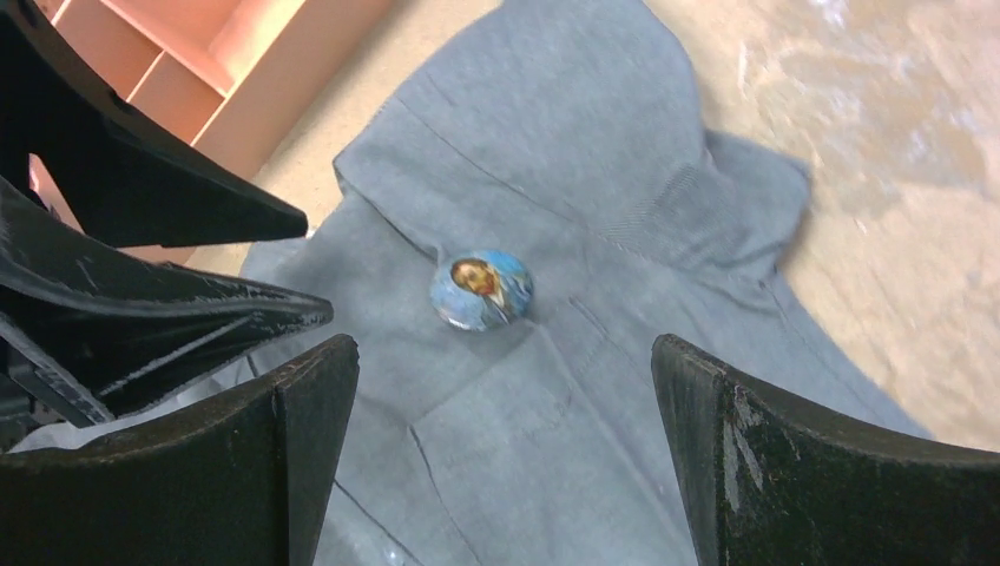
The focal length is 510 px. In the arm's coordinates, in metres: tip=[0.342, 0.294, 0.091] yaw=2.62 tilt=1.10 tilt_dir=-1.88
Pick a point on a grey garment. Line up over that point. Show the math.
Grey garment: at (539, 153)
Going straight down, the gripper lands at: (569, 353)
Gap right in the image ≈ -0.007 m
Gap up in the image ≈ 0.082 m
Image right, in the arm's axes = (cos(yaw), sin(yaw)) = (cos(2.62), sin(2.62)) = (-0.867, 0.498)
Image up, in the arm's axes = (-sin(yaw), cos(yaw)) = (-0.498, -0.867)
Move = gap right × image right + gap up × image up = -0.007 × (-0.867, 0.498) + 0.082 × (-0.498, -0.867) = (-0.035, -0.075) m
New position = tip + move = (0.342, 0.294) + (-0.035, -0.075) = (0.307, 0.219) m
Distance to move = √((-0.035)² + (-0.075)²) = 0.083 m
Lined up before moving (within 0.02 m)? 0.083 ≥ 0.02, so no
